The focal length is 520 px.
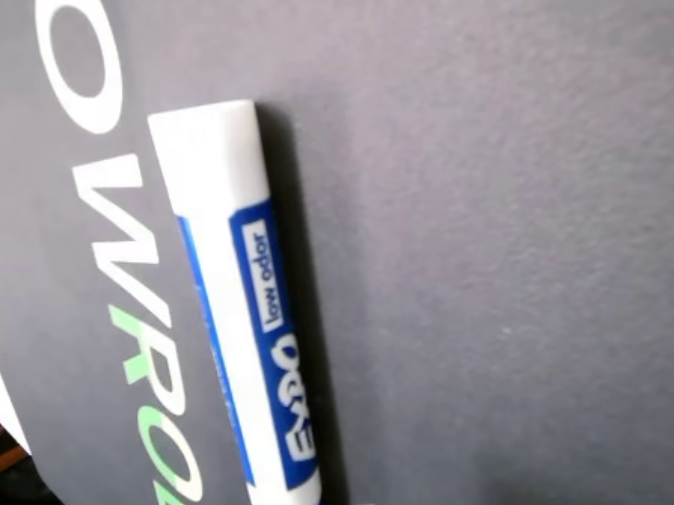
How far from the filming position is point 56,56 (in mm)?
139

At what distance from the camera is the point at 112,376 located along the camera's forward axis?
194 mm

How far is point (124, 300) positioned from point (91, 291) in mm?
22

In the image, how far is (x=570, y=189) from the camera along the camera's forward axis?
6.8cm

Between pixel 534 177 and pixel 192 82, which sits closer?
pixel 534 177

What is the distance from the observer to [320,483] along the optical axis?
0.117 metres

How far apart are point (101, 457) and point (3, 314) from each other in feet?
0.296

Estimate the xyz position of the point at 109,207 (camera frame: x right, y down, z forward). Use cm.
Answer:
(-6.5, -1.3, 14.9)

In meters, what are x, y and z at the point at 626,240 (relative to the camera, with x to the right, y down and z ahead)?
(0.036, -0.001, 0.066)

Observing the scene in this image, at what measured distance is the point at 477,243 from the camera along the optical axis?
0.079m

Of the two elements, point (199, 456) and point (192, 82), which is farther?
point (199, 456)

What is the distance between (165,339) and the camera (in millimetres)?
156

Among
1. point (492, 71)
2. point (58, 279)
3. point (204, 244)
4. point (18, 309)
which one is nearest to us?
point (492, 71)

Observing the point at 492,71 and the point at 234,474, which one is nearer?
the point at 492,71

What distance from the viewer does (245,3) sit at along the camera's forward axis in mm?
92

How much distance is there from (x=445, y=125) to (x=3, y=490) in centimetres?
221.4

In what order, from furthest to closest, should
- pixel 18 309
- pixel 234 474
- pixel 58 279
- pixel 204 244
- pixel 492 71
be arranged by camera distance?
pixel 18 309
pixel 58 279
pixel 234 474
pixel 204 244
pixel 492 71

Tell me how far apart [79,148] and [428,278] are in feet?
0.368

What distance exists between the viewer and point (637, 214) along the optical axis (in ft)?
0.211

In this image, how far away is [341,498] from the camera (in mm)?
124

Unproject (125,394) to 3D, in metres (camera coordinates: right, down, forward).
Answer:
(-0.079, 0.053, 0.192)

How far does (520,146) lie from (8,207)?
0.200 meters

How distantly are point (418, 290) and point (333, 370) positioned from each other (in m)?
0.031
